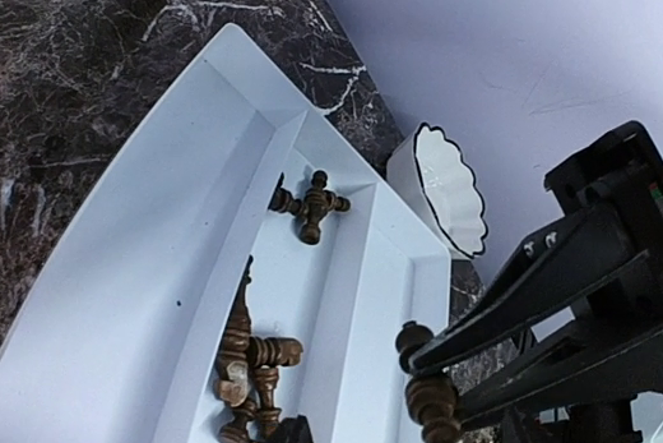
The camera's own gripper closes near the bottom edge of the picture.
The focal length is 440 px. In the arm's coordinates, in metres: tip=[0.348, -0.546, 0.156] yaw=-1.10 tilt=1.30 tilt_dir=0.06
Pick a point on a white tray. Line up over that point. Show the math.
White tray: pixel (111, 415)
Going straight down, the gripper lands at: (154, 436)
Error right in the picture ~ -0.023 m
Error up in the picture ~ 0.004 m
Picture right, in the arm's axes = (cos(yaw), sin(yaw)) = (cos(-1.10), sin(-1.10)) = (0.454, -0.891)
Picture up, in the arm's axes = (-sin(yaw), cos(yaw)) = (0.891, 0.454)
Move = error right * picture right + error up * picture up = -0.023 * (0.454, -0.891) + 0.004 * (0.891, 0.454) = (-0.007, 0.022) m
Target = tip + move = (0.348, -0.546) + (-0.007, 0.022) = (0.341, -0.524) m
Length of the move = sqrt((-0.007)**2 + 0.022**2) = 0.023 m
Lined up before the move (within 0.02 m)? 0.023 >= 0.02, so no
